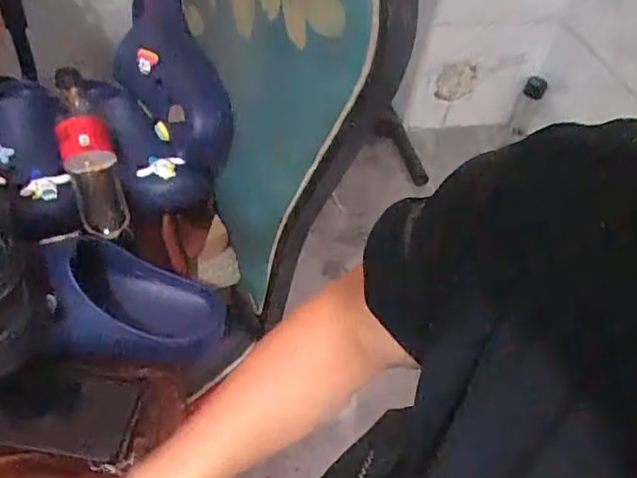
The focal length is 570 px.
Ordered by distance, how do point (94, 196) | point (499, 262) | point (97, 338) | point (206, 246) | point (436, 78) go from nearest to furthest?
point (499, 262) < point (97, 338) < point (94, 196) < point (206, 246) < point (436, 78)

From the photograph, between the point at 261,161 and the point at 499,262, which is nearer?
the point at 499,262

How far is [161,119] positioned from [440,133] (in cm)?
163.8

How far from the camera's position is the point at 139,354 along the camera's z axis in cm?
58.7

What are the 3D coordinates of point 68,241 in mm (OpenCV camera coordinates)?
(-264, 2, 601)

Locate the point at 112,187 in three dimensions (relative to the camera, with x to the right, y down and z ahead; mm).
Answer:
(-255, -64, 704)

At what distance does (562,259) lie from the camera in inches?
10.32

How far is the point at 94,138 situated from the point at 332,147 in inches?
12.82

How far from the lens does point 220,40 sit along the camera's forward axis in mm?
721

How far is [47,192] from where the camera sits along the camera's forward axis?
2.271 feet

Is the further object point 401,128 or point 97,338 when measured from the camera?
point 401,128

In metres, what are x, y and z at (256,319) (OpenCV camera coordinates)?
(-0.091, 0.118, 0.841)

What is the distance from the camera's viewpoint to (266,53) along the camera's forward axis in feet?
2.225

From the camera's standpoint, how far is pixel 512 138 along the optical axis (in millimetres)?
2425

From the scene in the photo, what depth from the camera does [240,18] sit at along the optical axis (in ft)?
2.078

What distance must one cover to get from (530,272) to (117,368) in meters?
0.456

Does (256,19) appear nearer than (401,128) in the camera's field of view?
Yes

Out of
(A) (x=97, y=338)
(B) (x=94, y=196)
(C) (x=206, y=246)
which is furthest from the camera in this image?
(C) (x=206, y=246)

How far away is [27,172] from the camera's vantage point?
2.326ft

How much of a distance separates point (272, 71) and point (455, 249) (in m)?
0.480

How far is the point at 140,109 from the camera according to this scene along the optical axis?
0.736 m

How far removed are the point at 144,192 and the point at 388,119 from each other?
4.352 feet

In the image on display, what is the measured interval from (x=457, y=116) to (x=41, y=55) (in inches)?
59.80
